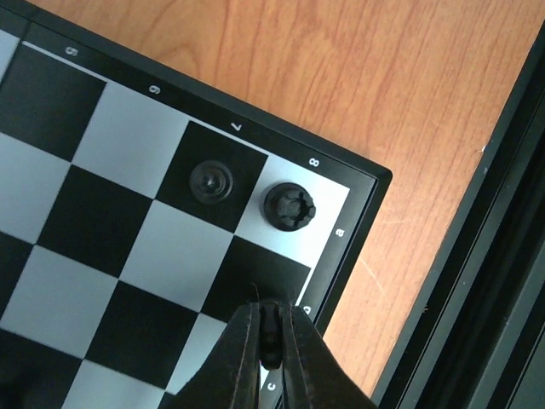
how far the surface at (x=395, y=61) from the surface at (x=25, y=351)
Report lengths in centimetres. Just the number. 18.3
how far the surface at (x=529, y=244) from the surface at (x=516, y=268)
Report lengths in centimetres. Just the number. 1.3
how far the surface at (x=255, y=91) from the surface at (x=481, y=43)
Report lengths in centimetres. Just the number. 10.2
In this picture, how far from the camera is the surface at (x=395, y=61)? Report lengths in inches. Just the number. 5.6
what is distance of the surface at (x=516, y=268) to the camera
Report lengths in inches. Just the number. 6.0
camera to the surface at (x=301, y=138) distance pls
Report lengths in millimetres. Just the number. 124
